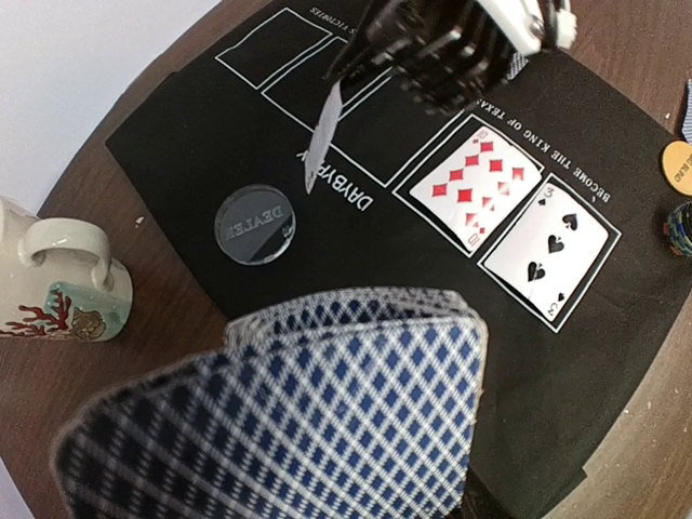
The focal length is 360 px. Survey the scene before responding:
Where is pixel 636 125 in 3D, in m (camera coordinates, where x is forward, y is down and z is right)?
(0.235, -0.126, 0.244)

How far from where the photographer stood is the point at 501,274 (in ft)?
0.737

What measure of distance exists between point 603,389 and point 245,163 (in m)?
0.311

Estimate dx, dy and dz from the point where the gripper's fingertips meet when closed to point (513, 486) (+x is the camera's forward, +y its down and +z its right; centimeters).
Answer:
(9.1, 8.2, 9.6)

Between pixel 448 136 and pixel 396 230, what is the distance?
0.283 ft

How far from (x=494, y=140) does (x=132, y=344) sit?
0.329m

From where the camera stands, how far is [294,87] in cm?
28.8

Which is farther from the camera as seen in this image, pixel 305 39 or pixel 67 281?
pixel 305 39

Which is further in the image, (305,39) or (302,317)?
(305,39)

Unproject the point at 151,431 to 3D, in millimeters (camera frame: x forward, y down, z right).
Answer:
(40, 22, -27)

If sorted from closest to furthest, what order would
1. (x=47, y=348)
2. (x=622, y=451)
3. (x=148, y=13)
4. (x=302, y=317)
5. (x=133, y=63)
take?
(x=302, y=317)
(x=622, y=451)
(x=47, y=348)
(x=148, y=13)
(x=133, y=63)

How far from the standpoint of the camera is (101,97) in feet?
1.061

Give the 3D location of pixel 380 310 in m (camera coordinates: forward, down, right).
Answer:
(0.066, 0.007, 0.004)

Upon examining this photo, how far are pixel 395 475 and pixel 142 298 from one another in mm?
277

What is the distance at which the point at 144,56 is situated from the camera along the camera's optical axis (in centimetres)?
33.7

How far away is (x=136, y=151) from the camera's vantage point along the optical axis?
0.289 meters

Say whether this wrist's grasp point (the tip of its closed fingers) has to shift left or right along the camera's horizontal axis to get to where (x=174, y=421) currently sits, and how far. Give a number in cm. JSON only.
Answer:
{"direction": "left", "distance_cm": 2.5}

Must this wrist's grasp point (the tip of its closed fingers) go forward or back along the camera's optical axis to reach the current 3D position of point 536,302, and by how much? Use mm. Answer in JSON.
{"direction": "forward", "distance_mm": 122}

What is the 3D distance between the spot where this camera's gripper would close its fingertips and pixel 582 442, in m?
0.180

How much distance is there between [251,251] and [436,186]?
136 millimetres

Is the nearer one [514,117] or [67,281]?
[67,281]

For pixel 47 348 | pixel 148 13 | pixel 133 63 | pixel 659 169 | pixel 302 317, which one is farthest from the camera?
pixel 133 63

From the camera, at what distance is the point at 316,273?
9.61 inches

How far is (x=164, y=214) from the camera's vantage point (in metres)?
0.270

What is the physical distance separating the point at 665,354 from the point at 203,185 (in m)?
0.381

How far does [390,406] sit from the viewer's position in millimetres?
55

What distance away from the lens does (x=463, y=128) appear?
25.7 cm
